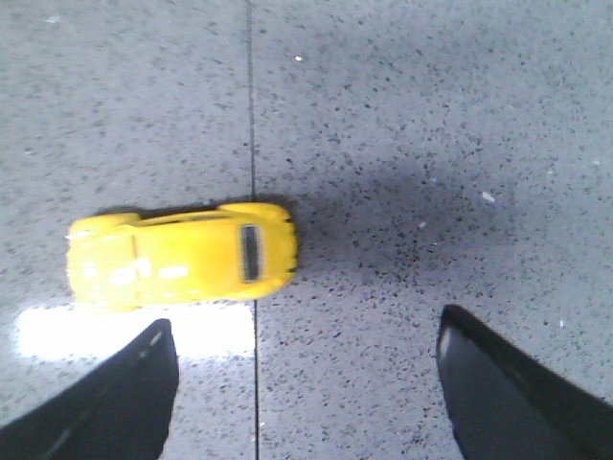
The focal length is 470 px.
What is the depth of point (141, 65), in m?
0.232
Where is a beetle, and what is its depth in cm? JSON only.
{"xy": [182, 253], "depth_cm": 20.2}
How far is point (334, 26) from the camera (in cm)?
23.9
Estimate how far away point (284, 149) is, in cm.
23.8
